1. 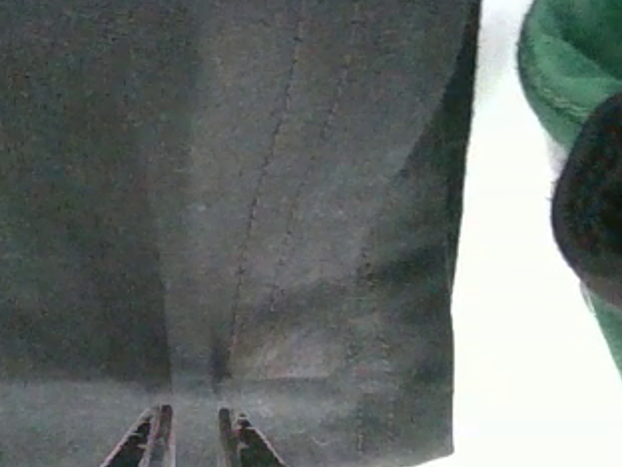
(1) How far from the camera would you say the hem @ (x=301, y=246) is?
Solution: 13.5 centimetres
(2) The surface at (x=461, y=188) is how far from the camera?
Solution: 14.1 centimetres
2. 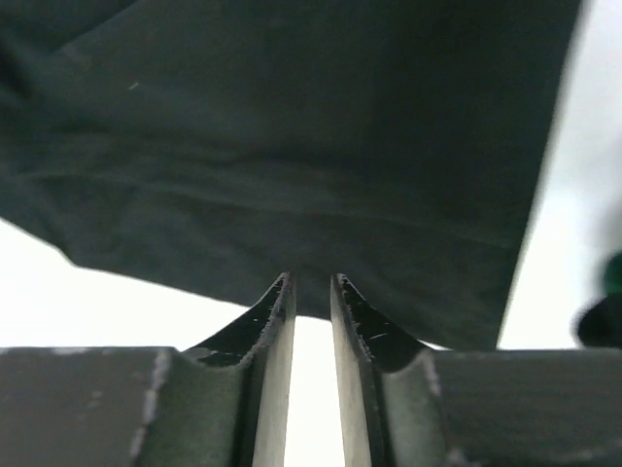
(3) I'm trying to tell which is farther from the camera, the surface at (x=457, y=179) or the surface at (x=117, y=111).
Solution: The surface at (x=117, y=111)
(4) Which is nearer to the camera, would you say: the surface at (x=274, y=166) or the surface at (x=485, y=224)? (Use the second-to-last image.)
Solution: The surface at (x=274, y=166)
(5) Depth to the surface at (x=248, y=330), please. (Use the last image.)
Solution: 8.8 centimetres
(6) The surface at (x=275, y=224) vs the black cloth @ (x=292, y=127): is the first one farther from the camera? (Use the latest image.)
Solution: Yep
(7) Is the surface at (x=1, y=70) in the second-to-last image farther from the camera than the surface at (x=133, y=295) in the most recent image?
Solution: Nope
